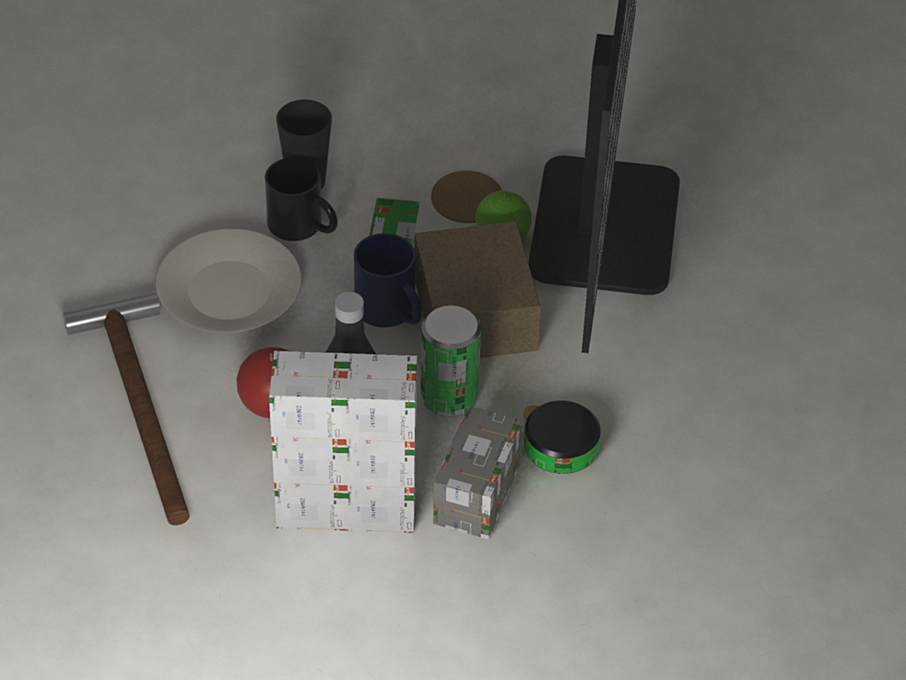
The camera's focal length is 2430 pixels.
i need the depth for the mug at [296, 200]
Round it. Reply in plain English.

It's 290 cm away.

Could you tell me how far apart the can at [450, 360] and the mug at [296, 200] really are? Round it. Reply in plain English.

approx 34 cm

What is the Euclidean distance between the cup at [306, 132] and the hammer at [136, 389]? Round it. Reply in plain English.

I'd say 43 cm.

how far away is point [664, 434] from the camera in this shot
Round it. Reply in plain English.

About 275 cm from the camera.

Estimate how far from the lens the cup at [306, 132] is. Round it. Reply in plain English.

300 cm from the camera.

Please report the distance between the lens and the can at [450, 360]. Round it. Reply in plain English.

Estimated at 269 cm.

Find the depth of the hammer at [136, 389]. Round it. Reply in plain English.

The camera is 275 cm from the hammer at [136, 389].

